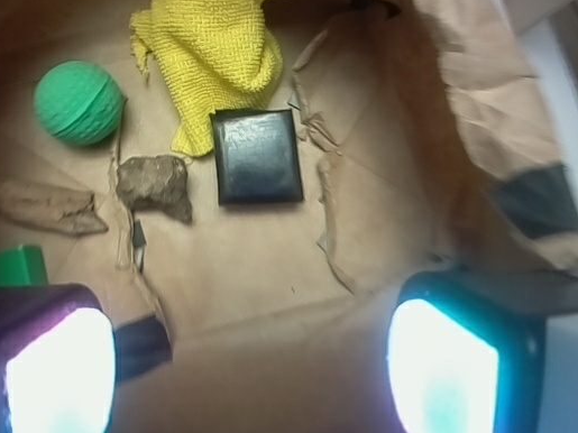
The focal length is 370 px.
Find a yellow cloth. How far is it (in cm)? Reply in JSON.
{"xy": [211, 29], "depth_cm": 16.6}
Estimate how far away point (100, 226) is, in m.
0.186
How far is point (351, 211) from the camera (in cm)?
19.7
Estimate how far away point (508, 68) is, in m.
0.103
